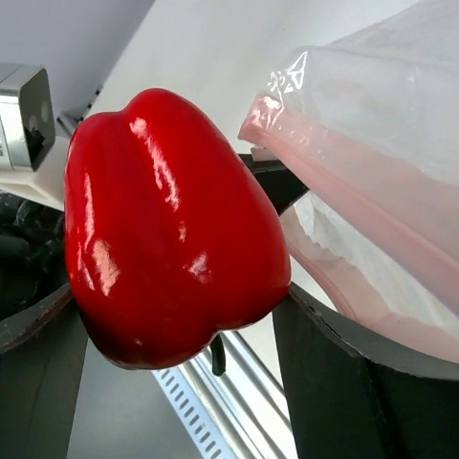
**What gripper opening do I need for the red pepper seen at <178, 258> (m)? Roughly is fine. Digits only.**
0.06

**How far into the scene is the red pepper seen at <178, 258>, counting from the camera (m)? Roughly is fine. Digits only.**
0.11

